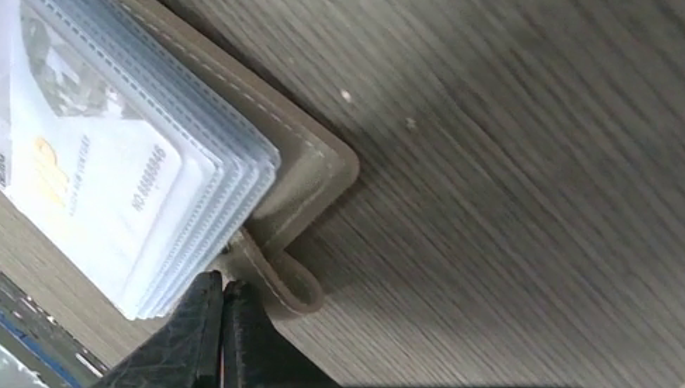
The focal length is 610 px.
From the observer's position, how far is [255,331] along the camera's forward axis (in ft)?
0.339

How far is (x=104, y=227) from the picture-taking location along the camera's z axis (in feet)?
0.451

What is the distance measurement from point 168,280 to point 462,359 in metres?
0.069

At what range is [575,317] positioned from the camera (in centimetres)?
11.6

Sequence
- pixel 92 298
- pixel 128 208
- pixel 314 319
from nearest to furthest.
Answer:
pixel 128 208
pixel 314 319
pixel 92 298

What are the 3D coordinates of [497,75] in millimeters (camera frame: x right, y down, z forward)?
(21, -17, 91)

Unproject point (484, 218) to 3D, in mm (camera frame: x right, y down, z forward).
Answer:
(24, 4, 109)

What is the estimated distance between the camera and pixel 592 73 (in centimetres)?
8.5

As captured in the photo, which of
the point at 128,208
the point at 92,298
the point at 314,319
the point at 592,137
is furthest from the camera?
the point at 92,298

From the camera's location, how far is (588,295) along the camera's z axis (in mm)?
111

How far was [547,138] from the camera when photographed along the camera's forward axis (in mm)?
94

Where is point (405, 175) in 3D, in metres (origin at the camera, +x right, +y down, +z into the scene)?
(0.011, -0.003, 0.111)

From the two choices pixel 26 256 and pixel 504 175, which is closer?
pixel 504 175

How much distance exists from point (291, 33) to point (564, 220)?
5.3cm

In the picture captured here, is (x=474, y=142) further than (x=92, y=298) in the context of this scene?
No

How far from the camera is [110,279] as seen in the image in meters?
0.154

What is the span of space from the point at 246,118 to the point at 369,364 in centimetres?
8.1

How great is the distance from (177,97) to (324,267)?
55 millimetres

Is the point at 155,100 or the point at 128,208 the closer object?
the point at 155,100

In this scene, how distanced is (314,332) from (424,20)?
0.096m

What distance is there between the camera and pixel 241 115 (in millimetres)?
107

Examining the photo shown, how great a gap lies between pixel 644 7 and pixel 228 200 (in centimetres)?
6.9

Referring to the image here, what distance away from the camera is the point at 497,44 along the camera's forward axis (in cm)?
8.8
